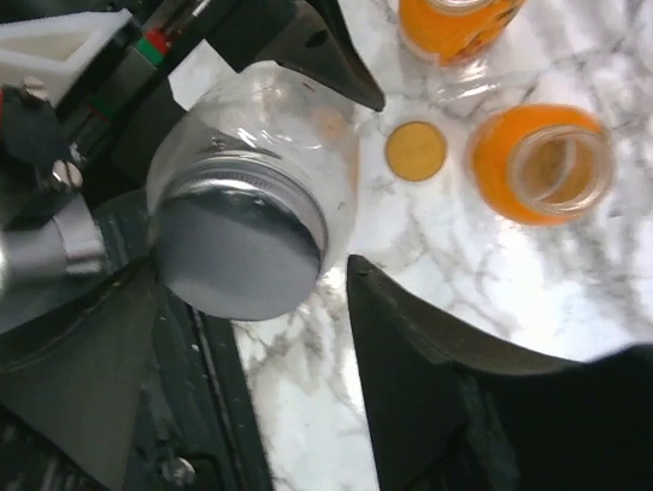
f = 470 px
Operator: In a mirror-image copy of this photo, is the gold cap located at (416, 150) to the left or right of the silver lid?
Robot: left
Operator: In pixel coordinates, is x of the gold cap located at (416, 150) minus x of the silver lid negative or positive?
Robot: positive
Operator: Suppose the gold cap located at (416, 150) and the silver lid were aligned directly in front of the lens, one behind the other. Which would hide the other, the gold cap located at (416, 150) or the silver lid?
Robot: the silver lid
